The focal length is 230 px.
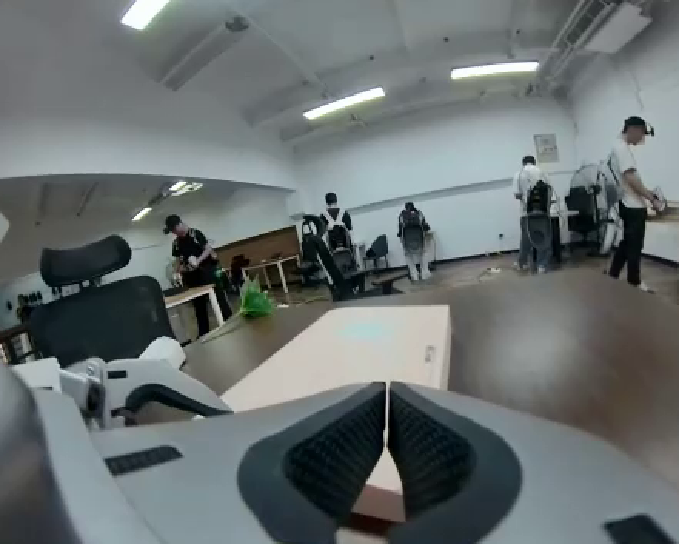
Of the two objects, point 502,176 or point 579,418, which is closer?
point 579,418

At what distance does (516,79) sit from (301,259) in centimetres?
564.8

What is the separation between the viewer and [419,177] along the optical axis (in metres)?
4.021

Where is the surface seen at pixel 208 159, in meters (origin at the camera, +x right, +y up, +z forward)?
(-1.897, 1.552, 3.008)

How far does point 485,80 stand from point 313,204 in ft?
13.487

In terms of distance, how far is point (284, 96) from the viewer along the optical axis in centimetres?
333.3

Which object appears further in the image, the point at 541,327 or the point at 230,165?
the point at 230,165

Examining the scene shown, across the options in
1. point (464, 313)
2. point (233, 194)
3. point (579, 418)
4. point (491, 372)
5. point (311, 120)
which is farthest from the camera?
point (233, 194)

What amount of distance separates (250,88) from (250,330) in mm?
3903

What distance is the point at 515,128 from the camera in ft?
9.883

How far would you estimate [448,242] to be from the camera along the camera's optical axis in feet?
13.692

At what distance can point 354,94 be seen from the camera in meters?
2.706

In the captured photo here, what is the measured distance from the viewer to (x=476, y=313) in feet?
1.424

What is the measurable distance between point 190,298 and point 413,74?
430.8 centimetres

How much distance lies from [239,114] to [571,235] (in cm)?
624.8

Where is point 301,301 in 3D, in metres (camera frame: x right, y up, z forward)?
(-0.677, -0.509, 4.103)

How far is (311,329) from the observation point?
1.398ft

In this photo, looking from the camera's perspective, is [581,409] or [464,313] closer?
[581,409]

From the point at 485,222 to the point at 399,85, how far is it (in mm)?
2926

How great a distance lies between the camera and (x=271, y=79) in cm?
287.9

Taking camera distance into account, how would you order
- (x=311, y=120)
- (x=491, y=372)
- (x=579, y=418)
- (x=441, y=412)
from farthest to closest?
(x=311, y=120) → (x=491, y=372) → (x=579, y=418) → (x=441, y=412)

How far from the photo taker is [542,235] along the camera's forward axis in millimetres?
2167

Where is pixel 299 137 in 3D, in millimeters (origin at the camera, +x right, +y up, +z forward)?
(-891, 2698, 4408)
